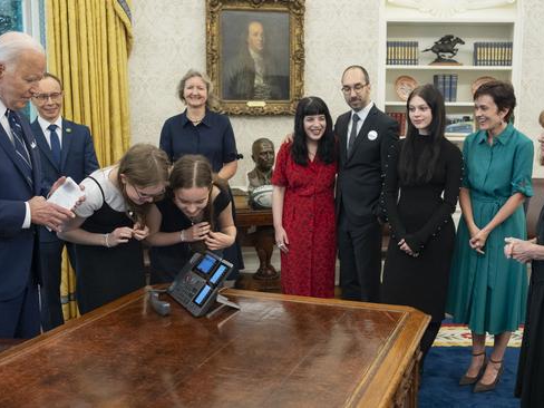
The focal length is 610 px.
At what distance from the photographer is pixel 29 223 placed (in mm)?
2064

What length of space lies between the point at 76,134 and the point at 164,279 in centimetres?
114

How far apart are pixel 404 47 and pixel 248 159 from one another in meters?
1.62

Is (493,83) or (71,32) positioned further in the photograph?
(71,32)

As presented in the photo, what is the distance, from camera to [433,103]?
287 centimetres

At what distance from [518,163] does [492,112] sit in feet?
0.90

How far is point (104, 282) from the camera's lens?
2494 millimetres

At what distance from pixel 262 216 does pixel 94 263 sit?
1994mm

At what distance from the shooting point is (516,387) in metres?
2.50

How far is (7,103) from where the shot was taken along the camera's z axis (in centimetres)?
214

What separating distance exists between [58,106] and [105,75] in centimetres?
127

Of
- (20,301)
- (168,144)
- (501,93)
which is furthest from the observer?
(168,144)

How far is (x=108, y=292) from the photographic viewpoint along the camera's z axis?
249 cm

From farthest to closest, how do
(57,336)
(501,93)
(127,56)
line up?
(127,56) > (501,93) > (57,336)

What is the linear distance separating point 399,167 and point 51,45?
2639 millimetres

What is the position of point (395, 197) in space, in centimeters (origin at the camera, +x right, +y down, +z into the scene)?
(61, -3, 301)

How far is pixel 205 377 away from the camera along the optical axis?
153 cm

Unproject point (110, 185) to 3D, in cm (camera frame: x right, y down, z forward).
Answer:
(-63, -7, 236)

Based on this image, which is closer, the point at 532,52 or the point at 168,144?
the point at 168,144

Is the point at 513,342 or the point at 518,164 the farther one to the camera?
the point at 513,342

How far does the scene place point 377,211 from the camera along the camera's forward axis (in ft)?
10.2

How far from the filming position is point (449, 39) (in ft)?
16.8

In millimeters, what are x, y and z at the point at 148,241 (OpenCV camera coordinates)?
(-513, 155, 2528)
